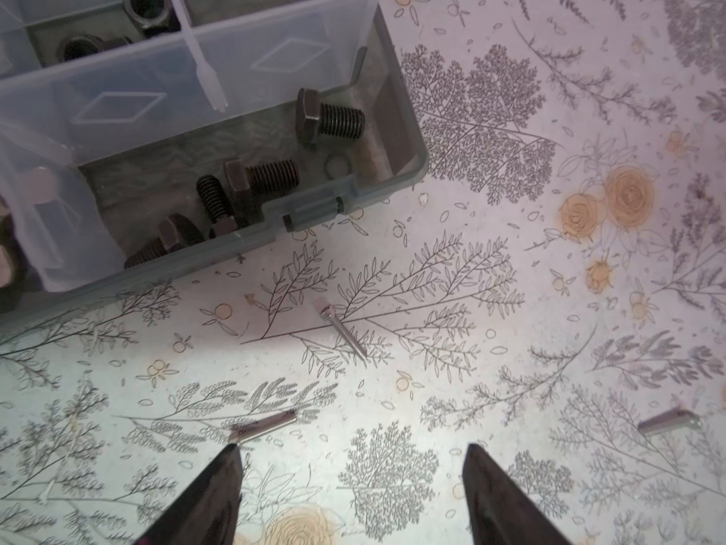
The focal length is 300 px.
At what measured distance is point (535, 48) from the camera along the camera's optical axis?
19.6 cm

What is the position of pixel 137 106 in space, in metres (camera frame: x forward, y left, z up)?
(0.121, 0.089, 0.062)

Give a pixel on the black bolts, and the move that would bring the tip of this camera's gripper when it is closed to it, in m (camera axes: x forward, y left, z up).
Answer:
(331, 121), offset (0.064, 0.015, 0.125)

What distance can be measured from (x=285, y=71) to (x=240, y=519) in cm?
21.0

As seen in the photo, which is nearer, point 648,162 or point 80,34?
point 80,34

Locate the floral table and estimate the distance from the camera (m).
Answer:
[544, 282], 0.195 m

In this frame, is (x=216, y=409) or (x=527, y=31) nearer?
(x=216, y=409)

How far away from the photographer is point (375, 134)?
174mm

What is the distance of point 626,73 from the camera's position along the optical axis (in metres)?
0.21

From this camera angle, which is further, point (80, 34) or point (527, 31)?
point (527, 31)

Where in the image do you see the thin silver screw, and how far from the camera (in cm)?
(352,341), 16.9 cm

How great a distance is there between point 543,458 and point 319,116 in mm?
230

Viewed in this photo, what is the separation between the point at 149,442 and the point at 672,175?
355 mm

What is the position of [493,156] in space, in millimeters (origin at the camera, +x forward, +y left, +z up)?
(189, -79, 66)

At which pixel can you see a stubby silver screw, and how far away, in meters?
(262,425), 0.160 meters

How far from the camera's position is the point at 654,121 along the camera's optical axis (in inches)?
8.39

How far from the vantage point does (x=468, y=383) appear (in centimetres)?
18.3

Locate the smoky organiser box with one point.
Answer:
(419, 162)

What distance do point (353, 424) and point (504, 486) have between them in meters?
0.11

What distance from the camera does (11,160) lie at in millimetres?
105

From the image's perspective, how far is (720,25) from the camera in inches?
8.86

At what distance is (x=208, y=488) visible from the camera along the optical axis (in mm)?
68
